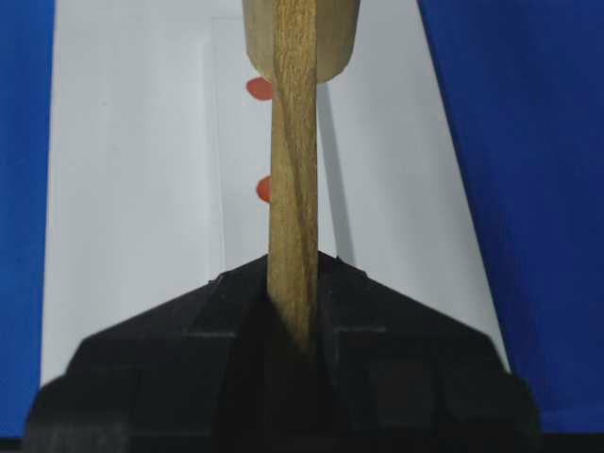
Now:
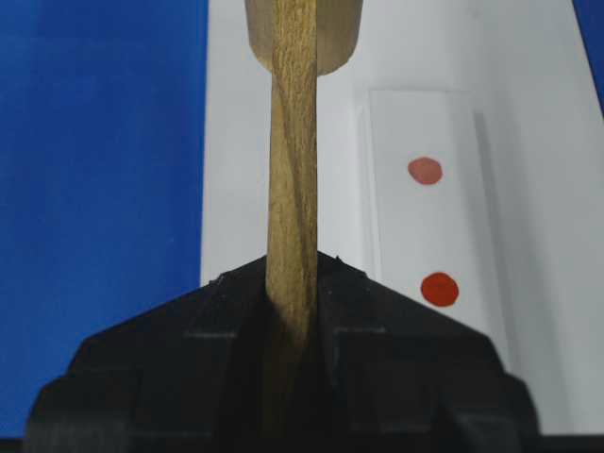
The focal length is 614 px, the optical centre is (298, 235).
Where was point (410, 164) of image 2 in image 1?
[248, 83]
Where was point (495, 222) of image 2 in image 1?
[332, 138]
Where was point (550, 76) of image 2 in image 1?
[383, 14]
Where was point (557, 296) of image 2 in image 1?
[387, 201]
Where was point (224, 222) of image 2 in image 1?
[75, 144]
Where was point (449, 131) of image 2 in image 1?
hidden
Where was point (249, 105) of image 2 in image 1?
[100, 39]
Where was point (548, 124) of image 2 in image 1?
[380, 54]
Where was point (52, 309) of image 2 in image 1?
out of view
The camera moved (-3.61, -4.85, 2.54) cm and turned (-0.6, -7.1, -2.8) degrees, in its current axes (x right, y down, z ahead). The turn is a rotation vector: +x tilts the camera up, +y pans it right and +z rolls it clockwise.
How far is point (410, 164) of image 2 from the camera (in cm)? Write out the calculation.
Same point in image 1: (248, 83)
Lens distortion: small
With the camera's turn undone = (248, 83) rotated by (0.6, 7.1, 2.8) degrees = (332, 76)
Disparity in y = 76 - 164 = -88 px
Pixels from centre = 76 - 235 = -159 px
Depth = (focal length × move down - pixels from centre × move ahead) / disparity = (614 × (-4.85) - (-159) × 2.54) / (-88) = (-2977.9 - (-403.86)) / (-88) = -2574.04 / (-88) = 29.3 cm
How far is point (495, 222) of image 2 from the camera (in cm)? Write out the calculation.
Same point in image 1: (332, 138)
Lens distortion: small
With the camera's turn undone = (332, 138) rotated by (0.6, 7.1, 2.8) degrees = (414, 134)
Disparity in y = 134 - 222 = -88 px
Pixels from centre = 134 - 235 = -101 px
Depth = (focal length × move down - pixels from centre × move ahead) / disparity = (614 × (-4.85) - (-101) × 2.54) / (-88) = (-2977.9 - (-256.54)) / (-88) = -2721.36 / (-88) = 30.9 cm
